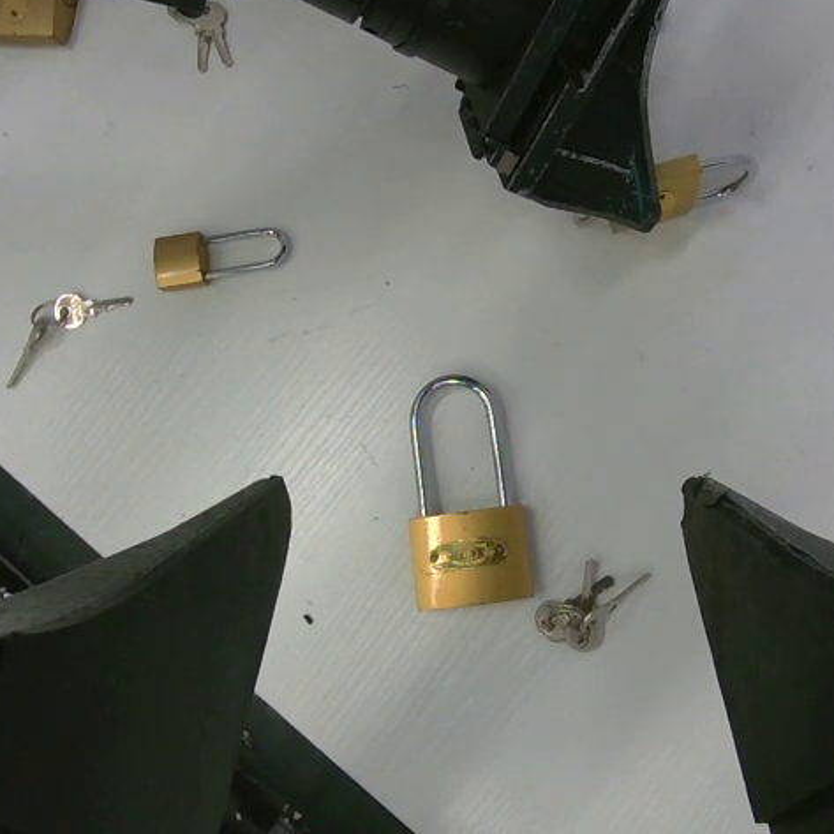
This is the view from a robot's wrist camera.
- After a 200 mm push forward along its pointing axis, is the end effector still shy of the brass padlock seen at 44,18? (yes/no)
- Yes
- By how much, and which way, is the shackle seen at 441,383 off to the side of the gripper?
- Left: 24 mm
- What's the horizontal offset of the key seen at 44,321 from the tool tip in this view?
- Left: 252 mm
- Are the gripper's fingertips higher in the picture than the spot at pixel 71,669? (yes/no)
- Yes
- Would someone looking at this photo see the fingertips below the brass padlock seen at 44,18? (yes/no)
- Yes
